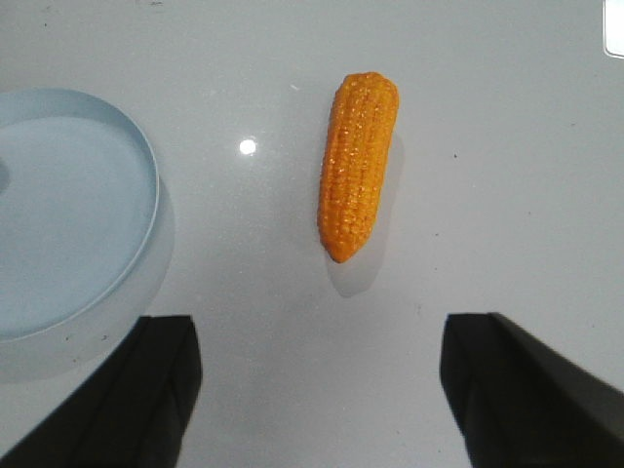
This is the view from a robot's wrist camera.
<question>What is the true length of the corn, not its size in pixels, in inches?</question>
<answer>5.3 inches end to end.</answer>
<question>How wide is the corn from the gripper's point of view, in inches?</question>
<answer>Around 1.6 inches, I'd say.</answer>
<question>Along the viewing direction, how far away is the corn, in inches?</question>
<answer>The depth is 12.7 inches.</answer>
